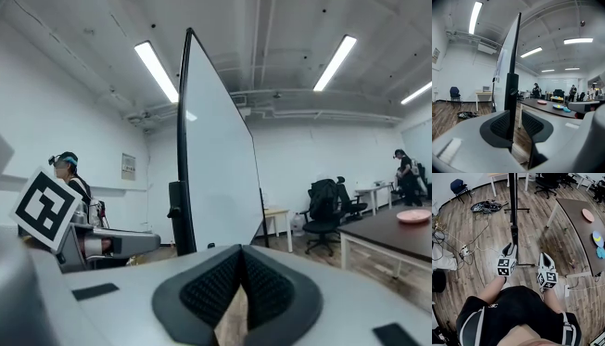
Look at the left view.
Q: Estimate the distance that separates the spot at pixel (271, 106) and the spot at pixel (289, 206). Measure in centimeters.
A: Around 232 cm, point to point.
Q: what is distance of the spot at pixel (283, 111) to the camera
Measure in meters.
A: The depth is 2.68 m.
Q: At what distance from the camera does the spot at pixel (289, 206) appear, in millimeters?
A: About 2850 mm from the camera.
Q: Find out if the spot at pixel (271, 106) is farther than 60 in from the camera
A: Yep
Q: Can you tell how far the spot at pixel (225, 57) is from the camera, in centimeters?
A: It's roughly 209 cm from the lens.
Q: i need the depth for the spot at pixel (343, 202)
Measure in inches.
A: Somewhere near 92 in.
